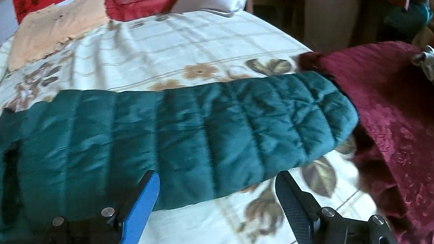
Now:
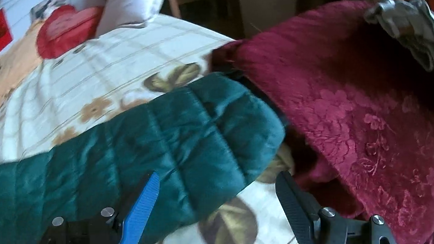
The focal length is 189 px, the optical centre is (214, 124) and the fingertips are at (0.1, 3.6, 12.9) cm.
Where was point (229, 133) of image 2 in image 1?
[328, 112]
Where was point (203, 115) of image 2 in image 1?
[309, 97]
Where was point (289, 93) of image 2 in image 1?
[356, 100]
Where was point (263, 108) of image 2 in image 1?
[348, 102]
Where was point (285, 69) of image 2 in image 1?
[354, 83]
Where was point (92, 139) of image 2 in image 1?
[215, 91]
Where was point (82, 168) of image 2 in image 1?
[207, 111]
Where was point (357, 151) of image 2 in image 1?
[395, 147]
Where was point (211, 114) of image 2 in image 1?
[315, 98]
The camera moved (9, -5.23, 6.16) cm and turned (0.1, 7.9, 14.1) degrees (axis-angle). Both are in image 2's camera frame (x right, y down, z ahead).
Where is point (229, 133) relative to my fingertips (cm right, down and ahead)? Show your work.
Same point in image 1: (328, 112)
Lens distortion: too large to triangulate
Depth by eye ≈ 15.8 cm
Right of the camera = (x − centre x) × depth ÷ focal length = (229 − 214) × 15.8 ÷ 189 = 1.3 cm
Down from the camera = (y − centre y) × depth ÷ focal length = (133 − 124) × 15.8 ÷ 189 = 0.8 cm
From the fingertips = (right, down, depth) − fingertips = (1.3, 0.8, 15.8) − (0.1, 3.6, 12.9) = (1.2, -2.8, 2.9) cm
If I closed now, would that point be between the fingertips? no
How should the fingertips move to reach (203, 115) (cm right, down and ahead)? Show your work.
Same point in image 1: (309, 97)
Lens distortion: too large to triangulate
Depth by eye ≈ 17.2 cm
Right of the camera = (x − centre x) × depth ÷ focal length = (203 − 214) × 17.2 ÷ 189 = -1.0 cm
Down from the camera = (y − centre y) × depth ÷ focal length = (115 − 124) × 17.2 ÷ 189 = -0.8 cm
From the fingertips = (right, down, depth) − fingertips = (-1.0, -0.8, 17.2) − (0.1, 3.6, 12.9) = (-1.1, -4.4, 4.3) cm
If I closed now, would that point be between the fingertips? no
